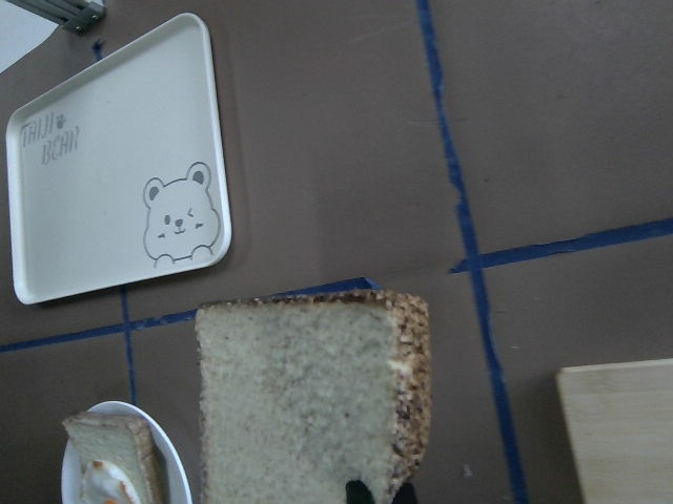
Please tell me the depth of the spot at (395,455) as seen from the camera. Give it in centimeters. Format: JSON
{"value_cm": 13.0}
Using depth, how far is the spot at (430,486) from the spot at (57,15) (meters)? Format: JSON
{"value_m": 0.654}
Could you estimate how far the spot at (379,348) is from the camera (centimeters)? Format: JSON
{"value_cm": 13.4}
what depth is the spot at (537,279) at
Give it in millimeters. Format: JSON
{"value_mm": 333}
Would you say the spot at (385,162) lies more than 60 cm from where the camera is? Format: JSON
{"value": false}
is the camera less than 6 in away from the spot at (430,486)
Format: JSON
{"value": false}
